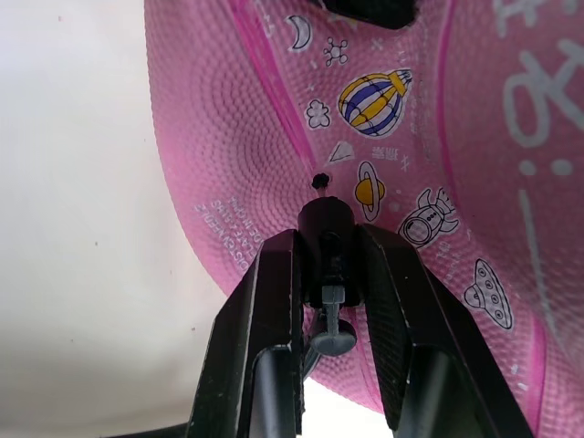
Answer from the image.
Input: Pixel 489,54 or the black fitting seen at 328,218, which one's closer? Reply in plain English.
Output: Looking at the black fitting seen at 328,218 and pixel 489,54, the camera sits closer to pixel 489,54.
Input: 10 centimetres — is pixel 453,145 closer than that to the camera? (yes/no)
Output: Yes
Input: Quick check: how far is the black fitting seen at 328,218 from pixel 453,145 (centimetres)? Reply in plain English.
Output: The real-world distance between the black fitting seen at 328,218 and pixel 453,145 is approximately 3.5 centimetres.
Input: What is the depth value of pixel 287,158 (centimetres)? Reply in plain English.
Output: The camera is separated from pixel 287,158 by 10.5 centimetres.
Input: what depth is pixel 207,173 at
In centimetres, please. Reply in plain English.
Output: The distance from the camera to pixel 207,173 is 10.1 centimetres.
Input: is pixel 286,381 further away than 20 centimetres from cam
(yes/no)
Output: No
